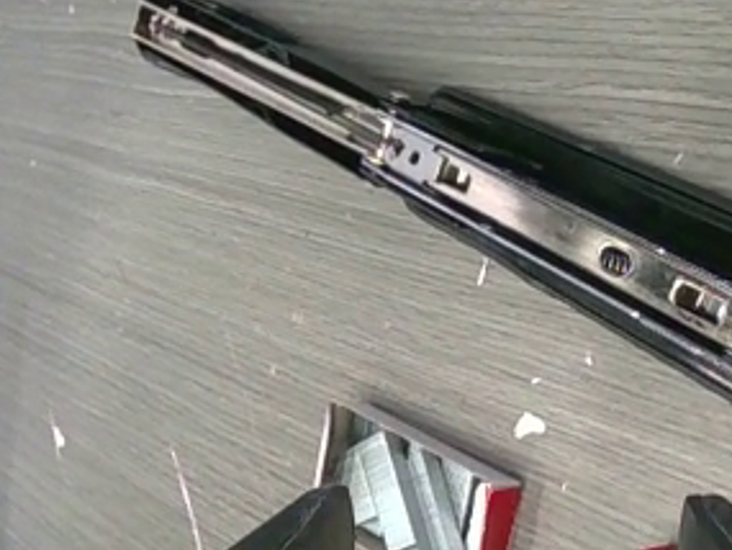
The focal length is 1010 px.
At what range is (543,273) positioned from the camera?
0.787ft

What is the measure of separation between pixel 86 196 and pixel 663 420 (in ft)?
0.99

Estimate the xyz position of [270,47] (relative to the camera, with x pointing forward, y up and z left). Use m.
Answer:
(0.324, 0.068, 0.027)

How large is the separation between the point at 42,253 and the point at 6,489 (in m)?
0.12

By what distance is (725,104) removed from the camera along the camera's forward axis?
9.07 inches

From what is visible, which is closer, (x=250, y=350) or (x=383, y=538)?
(x=383, y=538)

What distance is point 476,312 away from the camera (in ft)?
0.94

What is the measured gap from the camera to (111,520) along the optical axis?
44.2 centimetres

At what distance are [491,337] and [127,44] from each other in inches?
9.08

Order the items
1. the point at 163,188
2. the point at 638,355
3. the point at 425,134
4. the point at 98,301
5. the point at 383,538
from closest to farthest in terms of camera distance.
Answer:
the point at 638,355 → the point at 425,134 → the point at 383,538 → the point at 163,188 → the point at 98,301

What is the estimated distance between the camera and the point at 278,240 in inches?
14.10

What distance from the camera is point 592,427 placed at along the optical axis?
25.4 centimetres

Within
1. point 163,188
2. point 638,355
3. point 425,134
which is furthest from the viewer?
point 163,188

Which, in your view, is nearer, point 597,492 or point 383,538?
point 597,492

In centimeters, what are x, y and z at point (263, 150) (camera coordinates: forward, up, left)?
(36.7, 4.2, 3.4)

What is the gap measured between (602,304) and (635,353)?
2.8 centimetres

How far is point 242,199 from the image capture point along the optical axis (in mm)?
375

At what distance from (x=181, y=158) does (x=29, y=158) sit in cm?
13.0

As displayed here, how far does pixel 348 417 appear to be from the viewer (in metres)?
0.32

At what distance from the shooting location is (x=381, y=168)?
0.28 metres

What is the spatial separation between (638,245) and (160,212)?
0.809 ft

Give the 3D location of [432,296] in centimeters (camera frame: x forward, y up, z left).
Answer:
(30.1, -0.7, -2.0)
